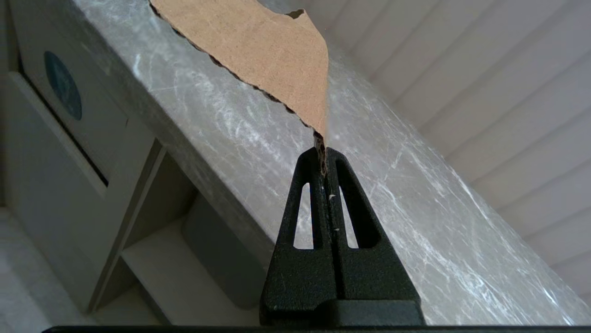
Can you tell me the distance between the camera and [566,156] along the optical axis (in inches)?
20.28

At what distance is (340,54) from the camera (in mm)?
644

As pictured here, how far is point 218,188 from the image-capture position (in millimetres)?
265

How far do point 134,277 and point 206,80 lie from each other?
694mm

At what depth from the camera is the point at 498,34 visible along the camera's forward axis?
506 mm

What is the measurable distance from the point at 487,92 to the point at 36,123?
81.3cm

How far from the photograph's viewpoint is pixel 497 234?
54.1cm

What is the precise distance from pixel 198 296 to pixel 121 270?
20.1cm

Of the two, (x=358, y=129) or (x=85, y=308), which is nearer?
(x=358, y=129)

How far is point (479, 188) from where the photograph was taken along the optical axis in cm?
61.2

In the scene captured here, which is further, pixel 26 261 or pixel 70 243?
pixel 26 261

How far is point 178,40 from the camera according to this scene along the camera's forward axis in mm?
339

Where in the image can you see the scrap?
[258,51]

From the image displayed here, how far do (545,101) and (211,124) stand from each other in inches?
21.74

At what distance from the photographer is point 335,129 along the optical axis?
1.411 ft

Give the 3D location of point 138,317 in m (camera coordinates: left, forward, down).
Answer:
(0.457, 0.853, 0.433)

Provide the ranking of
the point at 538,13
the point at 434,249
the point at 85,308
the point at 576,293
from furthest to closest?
the point at 85,308
the point at 576,293
the point at 538,13
the point at 434,249

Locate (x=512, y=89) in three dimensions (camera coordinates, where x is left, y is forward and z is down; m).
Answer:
(-0.379, 0.523, -0.135)
